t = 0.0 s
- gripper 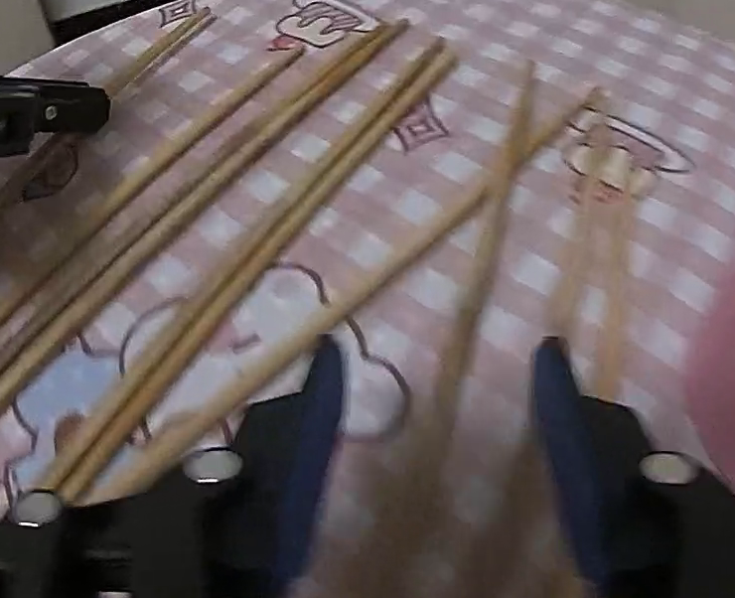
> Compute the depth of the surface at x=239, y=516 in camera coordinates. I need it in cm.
It's roughly 7.8 centimetres from the lens.
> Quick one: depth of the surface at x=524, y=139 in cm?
I'd estimate 22.5 centimetres.
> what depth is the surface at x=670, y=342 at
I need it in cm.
The depth is 17.7 centimetres.
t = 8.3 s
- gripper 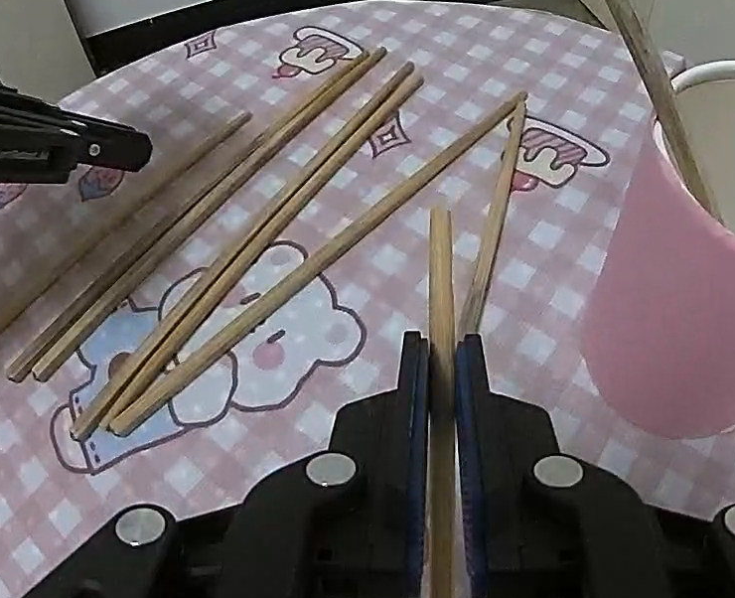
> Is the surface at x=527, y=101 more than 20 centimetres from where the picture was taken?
yes
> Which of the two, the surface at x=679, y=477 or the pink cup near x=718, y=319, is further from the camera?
The surface at x=679, y=477 lies farther out.
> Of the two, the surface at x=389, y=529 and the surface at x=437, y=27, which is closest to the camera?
The surface at x=389, y=529 is closest.
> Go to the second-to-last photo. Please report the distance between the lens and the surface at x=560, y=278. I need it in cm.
19.2 centimetres from the camera.
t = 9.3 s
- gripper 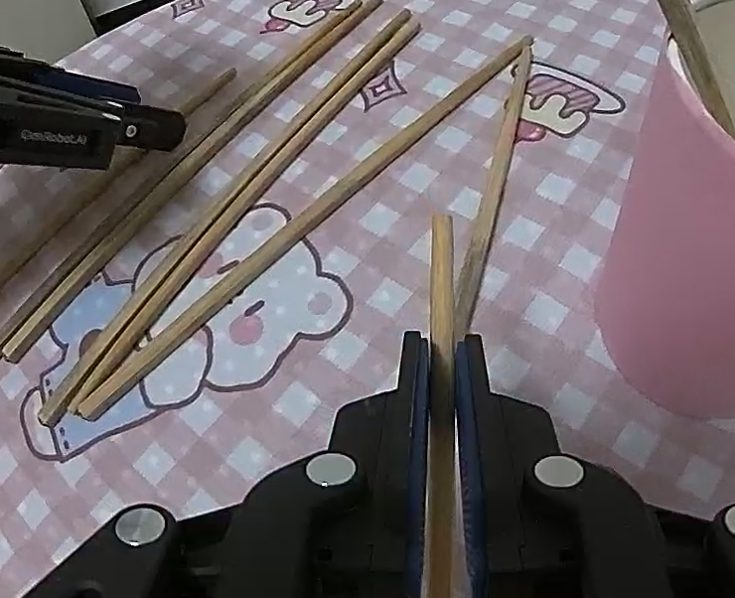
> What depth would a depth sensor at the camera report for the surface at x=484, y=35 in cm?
Its depth is about 27.7 centimetres.
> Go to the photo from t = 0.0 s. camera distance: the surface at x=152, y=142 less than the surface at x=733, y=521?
no
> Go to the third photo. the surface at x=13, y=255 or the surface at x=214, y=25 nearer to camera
Closer: the surface at x=13, y=255
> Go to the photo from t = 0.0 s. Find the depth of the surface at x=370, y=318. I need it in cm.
Looks like 18.9 centimetres.
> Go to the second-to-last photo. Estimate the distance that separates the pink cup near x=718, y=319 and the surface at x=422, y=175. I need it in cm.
It's about 16.7 centimetres.
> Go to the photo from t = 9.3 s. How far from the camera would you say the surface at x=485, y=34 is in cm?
The depth is 27.7 centimetres.
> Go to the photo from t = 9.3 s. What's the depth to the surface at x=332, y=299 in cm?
Around 21.8 centimetres.
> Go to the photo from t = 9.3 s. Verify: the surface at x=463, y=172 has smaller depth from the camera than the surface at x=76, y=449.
no
